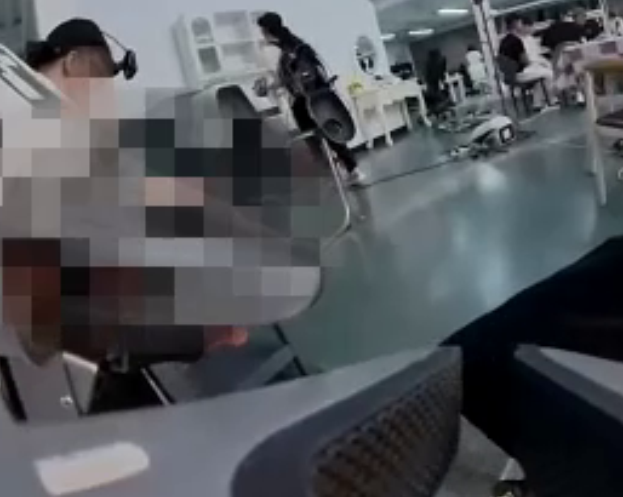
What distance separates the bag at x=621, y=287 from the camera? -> 0.8 ft
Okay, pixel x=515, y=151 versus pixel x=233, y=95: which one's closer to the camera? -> Pixel x=233, y=95
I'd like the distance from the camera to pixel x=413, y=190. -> 8.9 ft
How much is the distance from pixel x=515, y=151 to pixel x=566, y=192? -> 3.7 ft
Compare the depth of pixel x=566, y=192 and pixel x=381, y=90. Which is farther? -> Pixel x=381, y=90
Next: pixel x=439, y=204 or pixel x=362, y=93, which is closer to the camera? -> Pixel x=439, y=204
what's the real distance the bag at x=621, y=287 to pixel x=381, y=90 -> 15.8 ft
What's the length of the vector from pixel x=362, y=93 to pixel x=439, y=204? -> 9.2 ft
